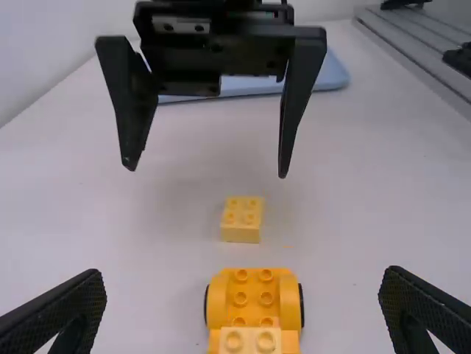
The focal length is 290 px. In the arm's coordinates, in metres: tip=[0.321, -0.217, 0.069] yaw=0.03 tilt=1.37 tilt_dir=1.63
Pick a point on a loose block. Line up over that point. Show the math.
Loose block: at (242, 220)
Going straight down, the gripper lands: below the picture
Gap right in the picture: about -0.013 m
Gap up in the picture: about 0.111 m
Picture right, in the arm's axes = (cos(yaw), sin(yaw)) = (cos(0.03), sin(0.03)) = (1.000, 0.030)
Picture up, in the arm's axes = (-sin(yaw), cos(yaw)) = (-0.030, 1.000)
Move = gap right * picture right + gap up * picture up = -0.013 * (1.000, 0.030) + 0.111 * (-0.030, 1.000) = (-0.016, 0.111) m
Goal = tip + move = (0.321, -0.217) + (-0.016, 0.111) = (0.305, -0.106) m
Length of the move = sqrt((-0.016)^2 + 0.111^2) = 0.112 m
Lined up before moving (within 0.02 m)? 0.112 >= 0.02, so no
